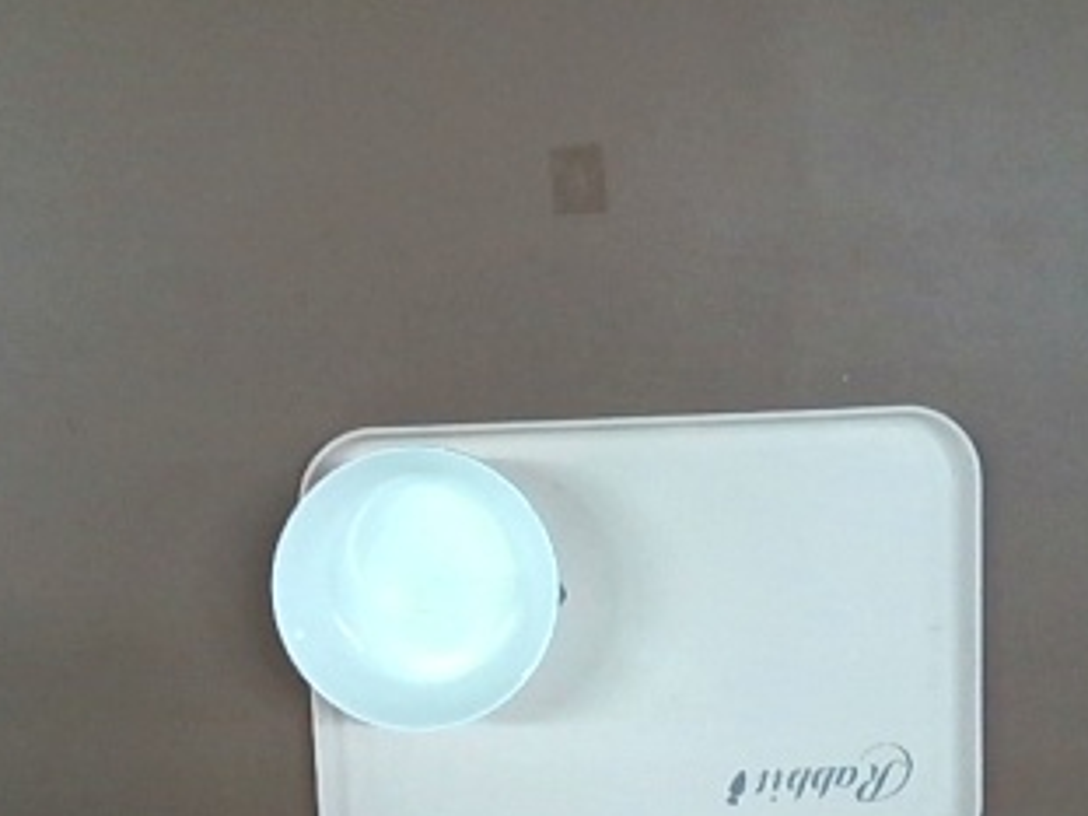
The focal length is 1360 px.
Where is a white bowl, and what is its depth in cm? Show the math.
Position in the image: (414, 579)
Opposite edges: (274, 590), (557, 590)
Size in pixels = 557 - 274 = 283 px
Actual size ≈ 11.9 cm
Distance = focal length * actual size / size in pixels = 1360 * 11.9 / 283 = 57.2 cm
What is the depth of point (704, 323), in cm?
60.7
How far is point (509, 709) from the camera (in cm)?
62.6
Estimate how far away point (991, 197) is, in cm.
60.1
